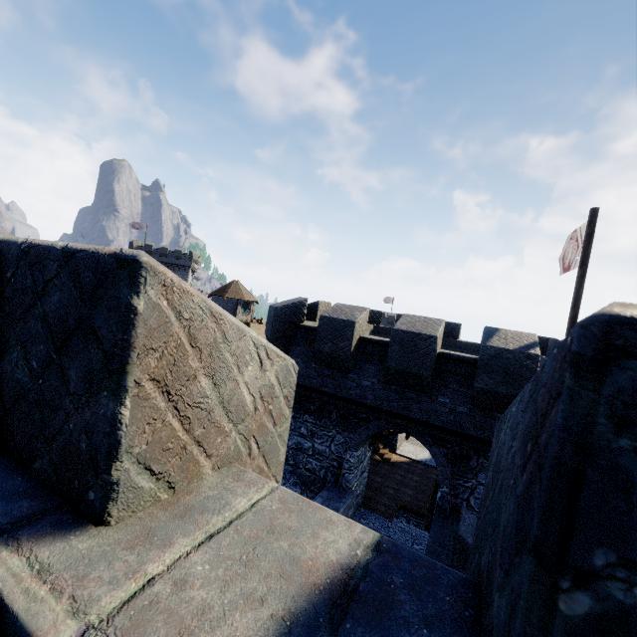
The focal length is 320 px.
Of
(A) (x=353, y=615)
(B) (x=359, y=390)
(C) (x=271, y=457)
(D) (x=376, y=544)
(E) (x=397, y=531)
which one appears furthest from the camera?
(E) (x=397, y=531)

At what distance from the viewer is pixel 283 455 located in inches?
85.3

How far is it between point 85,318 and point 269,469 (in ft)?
4.58

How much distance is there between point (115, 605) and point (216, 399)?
750 millimetres

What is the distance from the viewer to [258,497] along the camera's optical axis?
144 centimetres

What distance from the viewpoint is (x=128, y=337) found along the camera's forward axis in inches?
43.4

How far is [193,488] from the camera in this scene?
1.43m

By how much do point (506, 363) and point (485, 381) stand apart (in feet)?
2.34

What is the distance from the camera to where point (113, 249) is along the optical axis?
118 centimetres

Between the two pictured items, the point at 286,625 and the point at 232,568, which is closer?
the point at 286,625

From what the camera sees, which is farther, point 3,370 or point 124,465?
point 3,370

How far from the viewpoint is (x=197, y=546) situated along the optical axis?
112 centimetres

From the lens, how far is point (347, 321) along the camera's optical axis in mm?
10516

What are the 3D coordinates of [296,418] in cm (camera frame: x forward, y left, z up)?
(1248, 88, -392)

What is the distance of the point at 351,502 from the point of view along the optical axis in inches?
436

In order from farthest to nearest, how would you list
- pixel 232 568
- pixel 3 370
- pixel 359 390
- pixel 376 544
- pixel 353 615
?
1. pixel 359 390
2. pixel 3 370
3. pixel 376 544
4. pixel 232 568
5. pixel 353 615

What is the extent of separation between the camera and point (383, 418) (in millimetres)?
10477

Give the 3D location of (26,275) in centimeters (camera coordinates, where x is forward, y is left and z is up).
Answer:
(141, 129, 19)

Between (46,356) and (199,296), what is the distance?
0.67 m

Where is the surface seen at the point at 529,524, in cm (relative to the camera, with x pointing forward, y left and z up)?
(63, -42, -41)

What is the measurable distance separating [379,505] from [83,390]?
47.9ft

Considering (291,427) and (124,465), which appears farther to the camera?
(291,427)

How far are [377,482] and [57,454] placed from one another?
1598 centimetres
